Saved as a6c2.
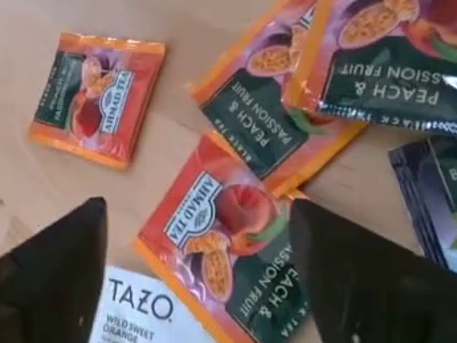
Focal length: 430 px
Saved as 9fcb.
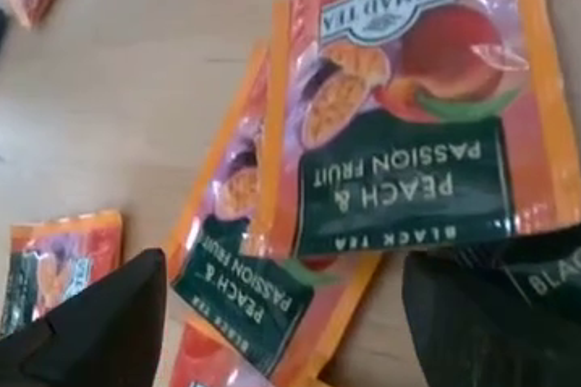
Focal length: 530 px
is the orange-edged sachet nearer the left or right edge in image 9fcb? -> right
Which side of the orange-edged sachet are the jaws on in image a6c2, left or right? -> right
